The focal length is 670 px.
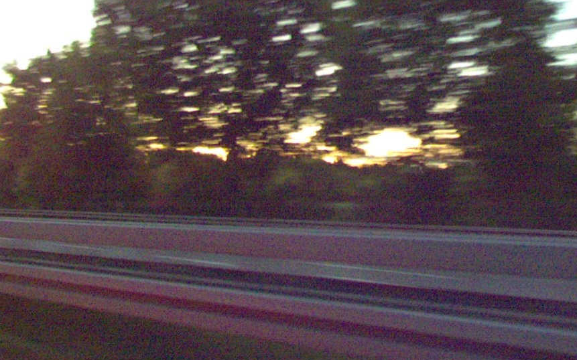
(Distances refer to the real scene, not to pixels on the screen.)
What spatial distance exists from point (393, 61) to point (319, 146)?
9300mm

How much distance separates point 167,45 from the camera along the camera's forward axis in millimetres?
26895

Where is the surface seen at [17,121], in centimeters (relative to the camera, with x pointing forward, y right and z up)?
(4591, -1768, 376)

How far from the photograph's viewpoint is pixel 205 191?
32.9 meters

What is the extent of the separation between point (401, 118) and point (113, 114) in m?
23.8

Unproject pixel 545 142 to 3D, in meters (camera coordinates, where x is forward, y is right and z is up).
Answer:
(20.96, 8.32, 1.19)

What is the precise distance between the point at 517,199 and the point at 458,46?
5.02m

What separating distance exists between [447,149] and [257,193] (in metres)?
8.63

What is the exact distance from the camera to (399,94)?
20.6 meters

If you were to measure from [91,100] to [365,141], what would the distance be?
20163 millimetres

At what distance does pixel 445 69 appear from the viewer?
1959 centimetres

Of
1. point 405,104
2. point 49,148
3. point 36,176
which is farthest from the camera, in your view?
point 36,176

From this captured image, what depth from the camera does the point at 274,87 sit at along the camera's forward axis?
2821cm

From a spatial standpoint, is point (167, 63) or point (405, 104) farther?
point (167, 63)

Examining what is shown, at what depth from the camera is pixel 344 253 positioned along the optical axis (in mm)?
19768

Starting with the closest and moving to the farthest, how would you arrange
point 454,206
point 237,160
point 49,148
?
point 454,206
point 237,160
point 49,148

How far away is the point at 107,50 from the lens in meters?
32.2

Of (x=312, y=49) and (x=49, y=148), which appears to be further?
(x=49, y=148)

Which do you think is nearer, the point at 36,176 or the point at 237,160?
the point at 237,160

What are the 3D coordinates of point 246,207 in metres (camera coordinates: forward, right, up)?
(30.28, -1.83, -1.17)

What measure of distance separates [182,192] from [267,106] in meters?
9.96

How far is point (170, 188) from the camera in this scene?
3630 cm

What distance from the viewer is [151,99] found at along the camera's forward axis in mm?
29969
